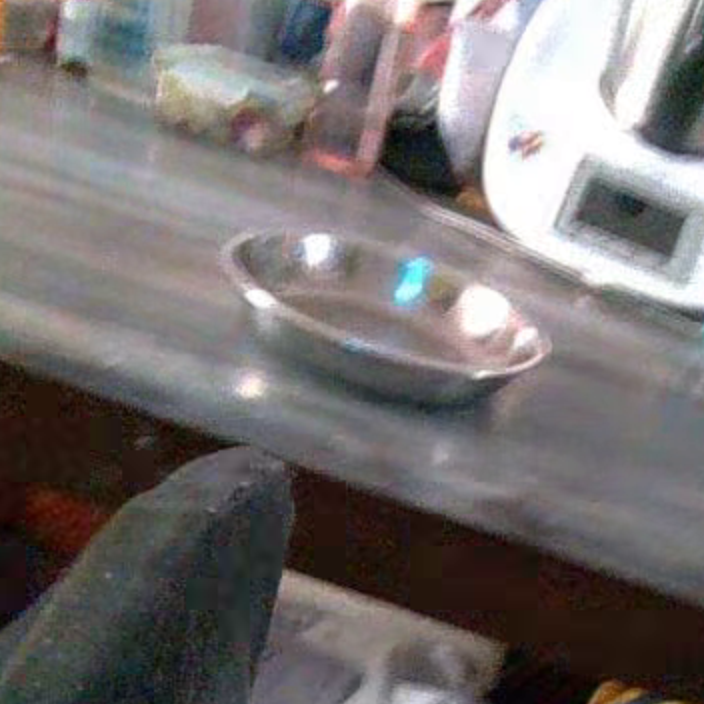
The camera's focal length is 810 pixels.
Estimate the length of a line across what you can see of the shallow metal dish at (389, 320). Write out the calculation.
True size ≈ 14.2 cm
Opposite edges: (224, 254), (521, 373)
Apparent size = √((521 - 224)² + (373 - 254)²) = 320 px
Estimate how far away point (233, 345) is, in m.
0.354
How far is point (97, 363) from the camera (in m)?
0.308
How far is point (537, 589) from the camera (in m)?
0.342
